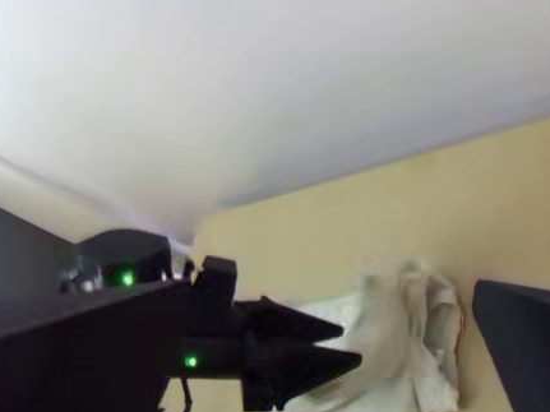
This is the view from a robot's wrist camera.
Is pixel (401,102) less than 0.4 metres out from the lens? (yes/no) no
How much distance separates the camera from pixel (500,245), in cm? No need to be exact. Depth: 42 centimetres.
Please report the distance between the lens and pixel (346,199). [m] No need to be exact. Pixel (346,199) sits about 0.65 metres away.
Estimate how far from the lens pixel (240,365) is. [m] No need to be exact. Depth: 0.33 metres.
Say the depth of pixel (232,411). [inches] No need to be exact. Around 26 inches.
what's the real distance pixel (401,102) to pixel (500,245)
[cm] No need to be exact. Straight line: 24 centimetres.
